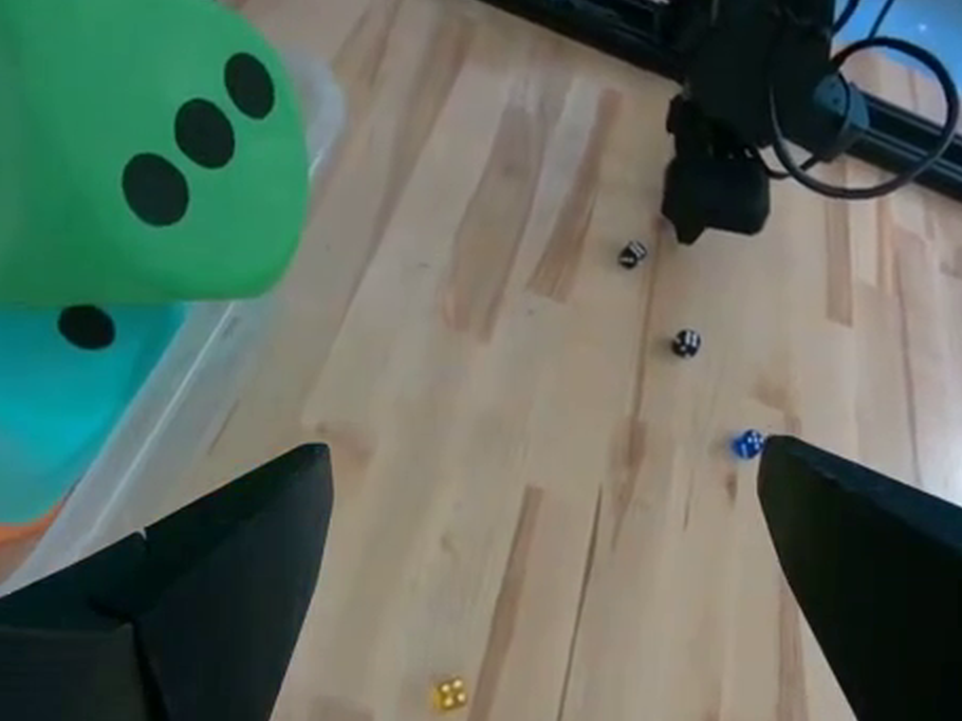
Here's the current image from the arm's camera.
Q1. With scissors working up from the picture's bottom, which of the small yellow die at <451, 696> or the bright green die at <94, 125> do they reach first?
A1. the small yellow die

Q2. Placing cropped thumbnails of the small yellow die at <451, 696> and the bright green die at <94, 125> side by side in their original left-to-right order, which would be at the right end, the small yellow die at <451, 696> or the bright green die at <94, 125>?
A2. the small yellow die

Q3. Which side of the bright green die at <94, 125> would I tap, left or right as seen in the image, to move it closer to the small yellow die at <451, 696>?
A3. left

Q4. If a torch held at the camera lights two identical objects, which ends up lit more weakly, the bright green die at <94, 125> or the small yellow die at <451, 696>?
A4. the small yellow die

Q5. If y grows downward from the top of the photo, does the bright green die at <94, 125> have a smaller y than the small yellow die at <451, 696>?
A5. yes

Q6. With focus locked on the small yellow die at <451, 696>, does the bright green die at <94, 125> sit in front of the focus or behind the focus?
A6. in front of the focus

